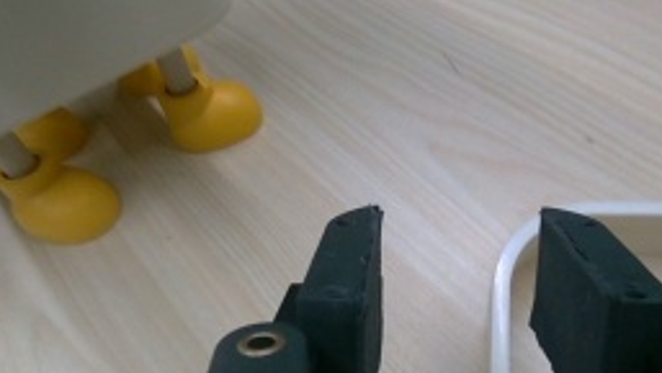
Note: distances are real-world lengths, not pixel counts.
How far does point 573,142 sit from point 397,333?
129mm

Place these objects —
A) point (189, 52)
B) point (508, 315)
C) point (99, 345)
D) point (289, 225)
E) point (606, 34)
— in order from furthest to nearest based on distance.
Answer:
point (606, 34) → point (189, 52) → point (289, 225) → point (99, 345) → point (508, 315)

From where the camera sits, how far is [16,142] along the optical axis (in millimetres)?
244

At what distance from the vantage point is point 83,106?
32.7 cm

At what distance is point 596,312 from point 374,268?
35 mm

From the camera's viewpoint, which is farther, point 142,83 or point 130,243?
point 142,83

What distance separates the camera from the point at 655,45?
29.6 cm

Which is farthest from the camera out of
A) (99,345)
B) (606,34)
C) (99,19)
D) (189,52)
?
(606,34)

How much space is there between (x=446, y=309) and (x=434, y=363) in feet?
0.07

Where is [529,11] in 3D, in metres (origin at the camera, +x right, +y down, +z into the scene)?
(0.121, -0.107, 0.333)

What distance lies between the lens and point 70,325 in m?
0.23

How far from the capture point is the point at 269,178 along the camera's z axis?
10.64 inches

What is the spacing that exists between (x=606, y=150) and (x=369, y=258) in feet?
0.68

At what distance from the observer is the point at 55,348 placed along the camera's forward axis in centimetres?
22.6

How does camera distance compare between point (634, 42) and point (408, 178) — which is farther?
point (634, 42)

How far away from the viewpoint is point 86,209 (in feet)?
0.84

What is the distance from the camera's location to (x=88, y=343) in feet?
0.74

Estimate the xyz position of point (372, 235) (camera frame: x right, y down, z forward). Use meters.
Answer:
(0.007, 0.008, 0.095)

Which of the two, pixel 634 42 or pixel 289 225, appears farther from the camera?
pixel 634 42

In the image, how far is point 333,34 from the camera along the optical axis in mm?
343

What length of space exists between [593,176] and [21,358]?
0.807 ft

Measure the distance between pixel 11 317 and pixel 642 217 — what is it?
0.25 meters

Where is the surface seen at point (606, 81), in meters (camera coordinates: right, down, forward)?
(0.146, -0.056, 0.282)
